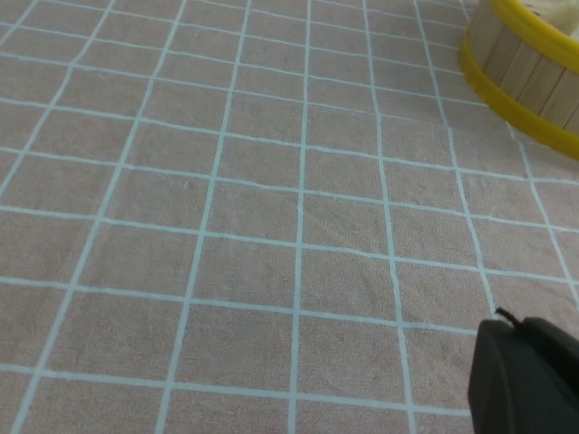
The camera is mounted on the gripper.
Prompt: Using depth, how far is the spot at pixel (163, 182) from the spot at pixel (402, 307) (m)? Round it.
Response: 0.14

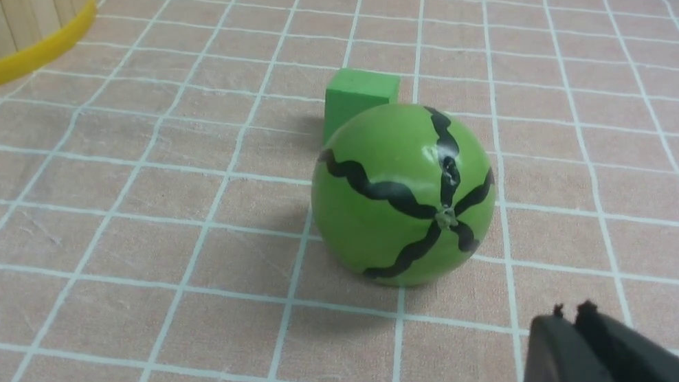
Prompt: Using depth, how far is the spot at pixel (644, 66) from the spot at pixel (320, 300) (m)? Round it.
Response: 0.30

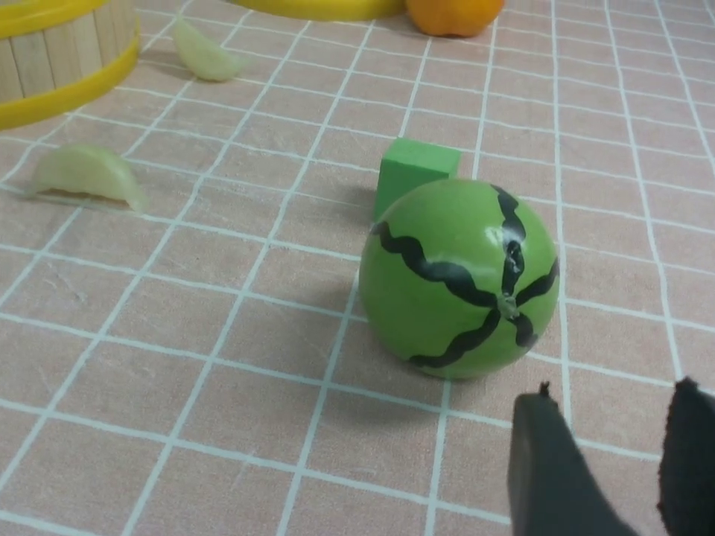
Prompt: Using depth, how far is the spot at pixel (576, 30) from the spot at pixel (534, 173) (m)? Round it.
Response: 0.23

